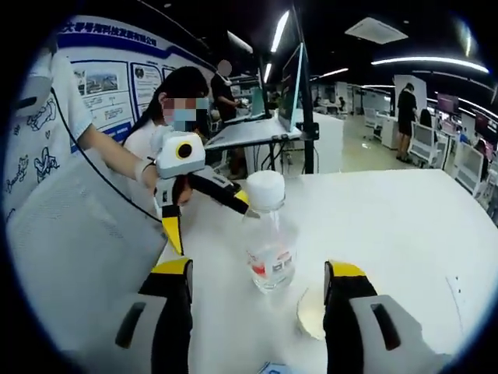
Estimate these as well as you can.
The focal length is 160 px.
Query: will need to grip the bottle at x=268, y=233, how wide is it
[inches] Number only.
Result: 2.0
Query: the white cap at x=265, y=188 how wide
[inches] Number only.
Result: 1.2
